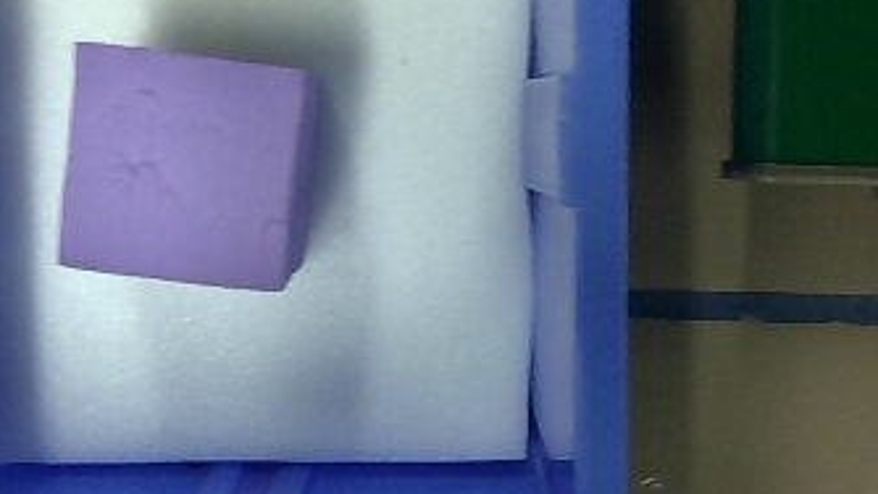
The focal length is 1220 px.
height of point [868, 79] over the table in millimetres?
68
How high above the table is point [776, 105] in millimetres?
66
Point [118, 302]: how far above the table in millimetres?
42
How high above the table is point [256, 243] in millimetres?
90
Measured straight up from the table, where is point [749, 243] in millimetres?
0
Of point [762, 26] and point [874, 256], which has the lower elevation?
point [874, 256]
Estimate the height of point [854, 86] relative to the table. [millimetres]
68
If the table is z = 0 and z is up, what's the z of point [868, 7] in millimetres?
68
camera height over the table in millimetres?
400
